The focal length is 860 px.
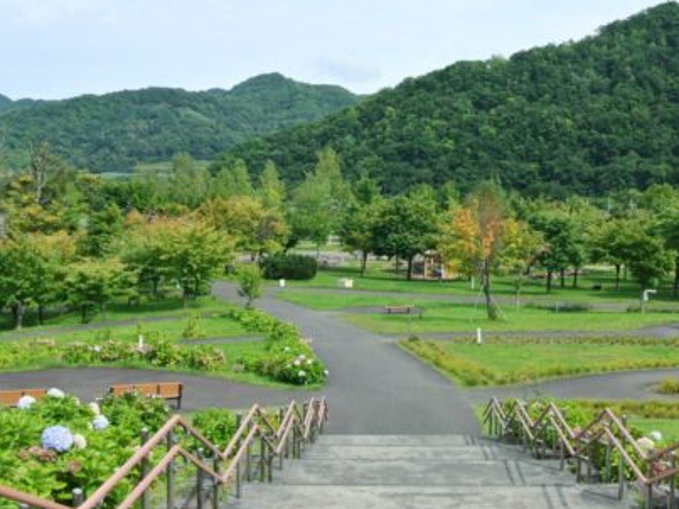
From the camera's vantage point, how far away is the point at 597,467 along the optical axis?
11.9 m

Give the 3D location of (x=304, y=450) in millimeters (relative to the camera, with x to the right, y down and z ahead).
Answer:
(-593, 3442, 15352)

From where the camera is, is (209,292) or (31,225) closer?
(209,292)

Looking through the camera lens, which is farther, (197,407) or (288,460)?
(197,407)

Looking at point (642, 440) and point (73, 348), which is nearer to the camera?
point (642, 440)

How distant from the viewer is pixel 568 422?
14.5 metres

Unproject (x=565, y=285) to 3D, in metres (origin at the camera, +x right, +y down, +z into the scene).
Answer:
(15.77, 2.19, 59.01)

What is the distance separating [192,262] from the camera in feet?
138

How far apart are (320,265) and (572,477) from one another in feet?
191

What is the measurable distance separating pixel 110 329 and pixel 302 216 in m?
38.2

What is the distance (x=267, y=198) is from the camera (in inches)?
3030

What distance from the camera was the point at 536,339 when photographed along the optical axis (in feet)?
109

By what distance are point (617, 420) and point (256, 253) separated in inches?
2267

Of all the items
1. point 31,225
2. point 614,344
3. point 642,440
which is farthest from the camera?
point 31,225

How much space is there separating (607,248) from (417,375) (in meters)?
30.2

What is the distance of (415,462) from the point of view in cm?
1339

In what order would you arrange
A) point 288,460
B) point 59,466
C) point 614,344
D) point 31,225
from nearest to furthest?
point 59,466 → point 288,460 → point 614,344 → point 31,225

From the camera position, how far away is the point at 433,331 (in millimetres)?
35756

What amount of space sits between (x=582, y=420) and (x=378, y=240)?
46829mm

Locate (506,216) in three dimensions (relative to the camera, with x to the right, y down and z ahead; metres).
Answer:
(12.11, -2.75, 61.80)

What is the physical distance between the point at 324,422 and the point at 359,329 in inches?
616

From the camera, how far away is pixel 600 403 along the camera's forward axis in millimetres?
21271

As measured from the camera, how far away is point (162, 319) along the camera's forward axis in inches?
1523
